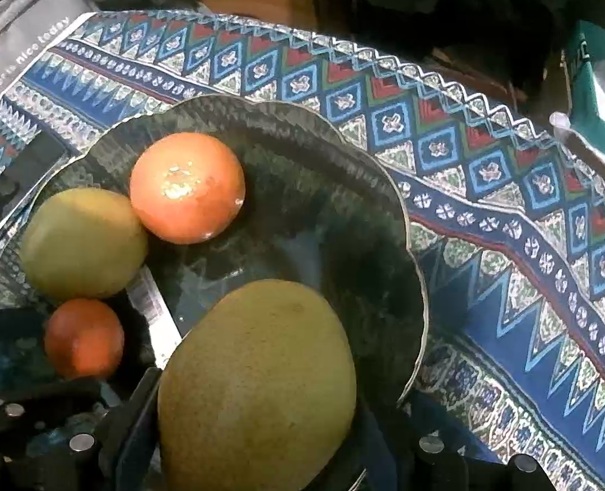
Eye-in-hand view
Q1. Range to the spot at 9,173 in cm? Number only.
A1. 25.0

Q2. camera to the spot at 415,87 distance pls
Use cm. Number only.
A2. 21.5

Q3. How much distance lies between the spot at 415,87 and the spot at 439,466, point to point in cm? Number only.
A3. 22.5

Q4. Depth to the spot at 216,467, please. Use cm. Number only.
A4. 7.1

